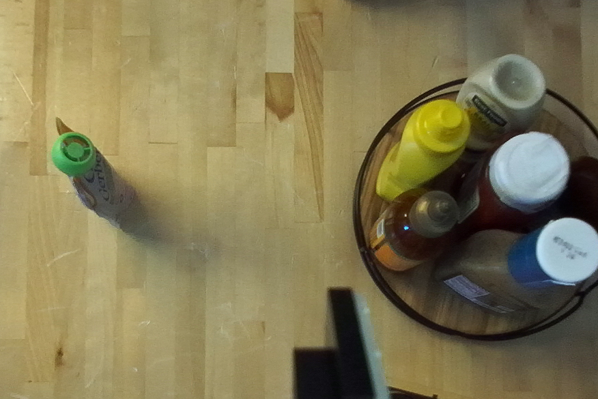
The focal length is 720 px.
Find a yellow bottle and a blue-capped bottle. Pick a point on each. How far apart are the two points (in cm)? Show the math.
Yellow bottle: at (435, 132), depth ≈ 52.2 cm
Blue-capped bottle: at (513, 272), depth ≈ 51.0 cm
Difference across the image ≈ 11.6 cm
Depth difference = 52.2 - 51.0 = 1.2 cm
Total distance = √(difference across the image² + depth difference²) = √(11.6² + 1.2²) = 11.7 cm
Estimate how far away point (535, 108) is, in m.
0.540
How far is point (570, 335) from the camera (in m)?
0.681
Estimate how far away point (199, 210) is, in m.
0.687
